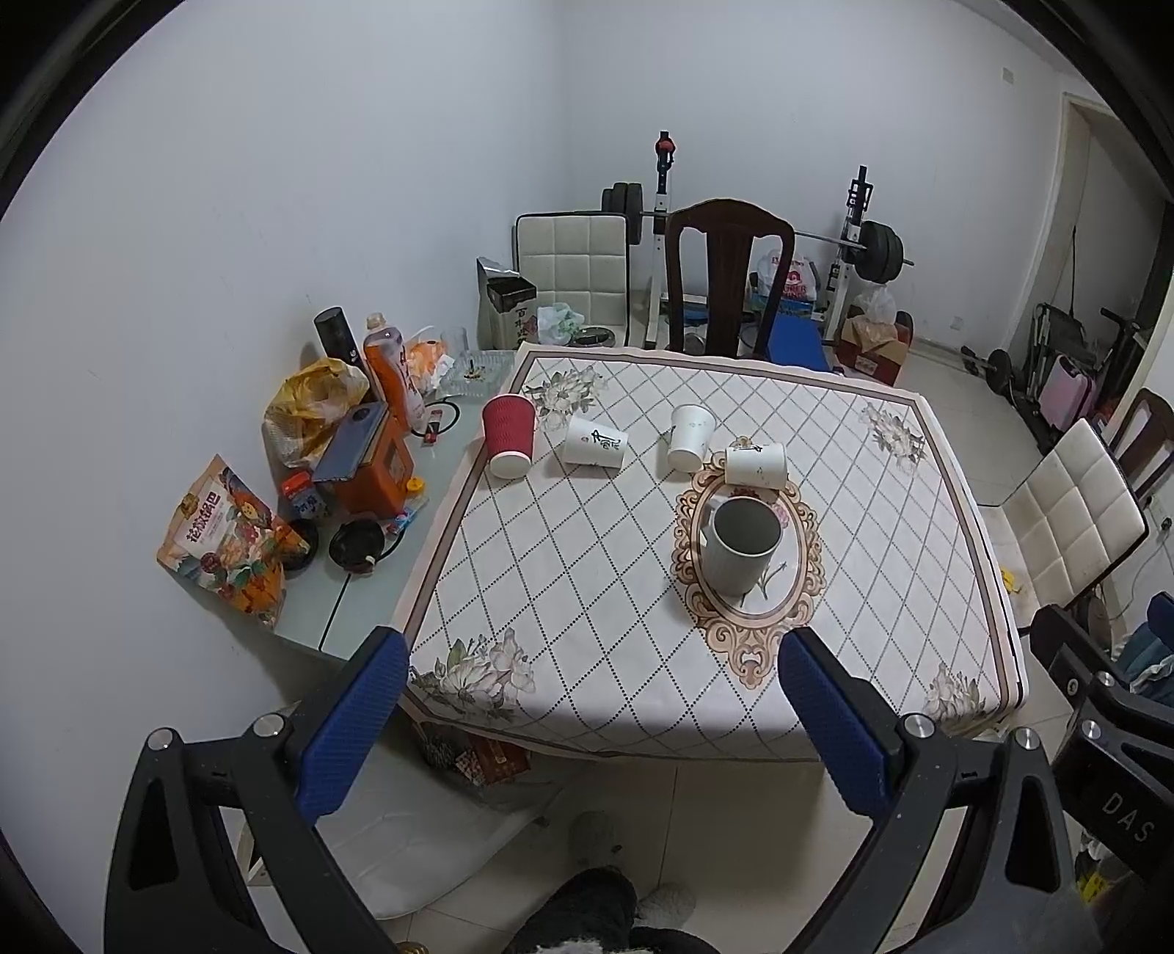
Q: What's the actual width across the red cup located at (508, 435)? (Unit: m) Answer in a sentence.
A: The width across the red cup located at (508, 435) works out to 0.075 metres.
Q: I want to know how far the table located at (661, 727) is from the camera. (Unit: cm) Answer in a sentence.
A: The table located at (661, 727) lies at roughly 45.4 centimetres from the camera.
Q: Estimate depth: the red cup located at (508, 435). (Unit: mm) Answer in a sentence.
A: The camera sees the red cup located at (508, 435) at a depth of 663 millimetres.
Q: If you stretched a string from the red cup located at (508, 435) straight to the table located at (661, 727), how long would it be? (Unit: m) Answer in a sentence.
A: The 3D distance between the red cup located at (508, 435) and the table located at (661, 727) comes to 0.454 metres.
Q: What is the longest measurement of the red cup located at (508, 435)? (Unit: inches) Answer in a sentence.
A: The actual length of the red cup located at (508, 435) is close to 5.4 inches.
